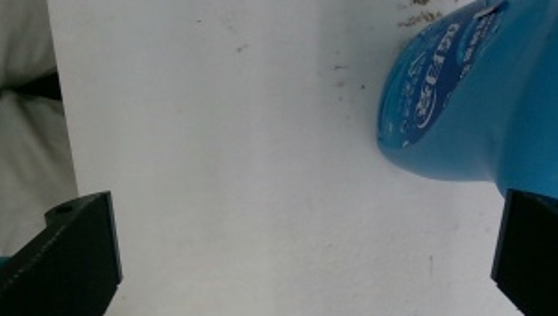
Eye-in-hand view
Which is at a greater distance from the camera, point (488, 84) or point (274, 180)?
Between point (488, 84) and point (274, 180), the object deeper in the scene is point (274, 180).
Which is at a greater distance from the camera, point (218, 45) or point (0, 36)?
Between point (218, 45) and point (0, 36), the object deeper in the scene is point (0, 36).
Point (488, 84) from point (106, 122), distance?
The real-world distance between point (488, 84) and point (106, 122) is approximately 222 mm.
